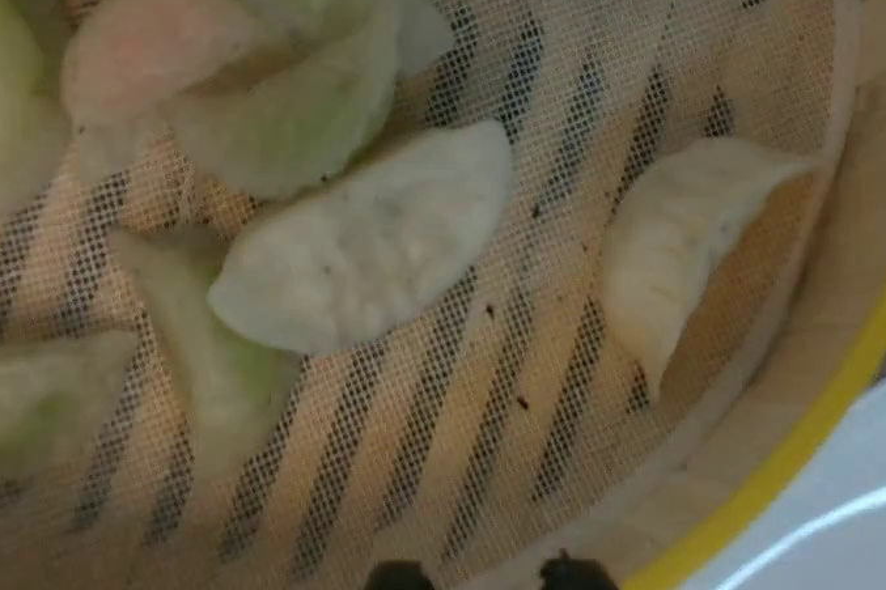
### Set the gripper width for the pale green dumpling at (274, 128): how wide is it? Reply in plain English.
It measures about 1.0 inches.

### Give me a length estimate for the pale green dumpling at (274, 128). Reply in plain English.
Around 1.6 inches long.

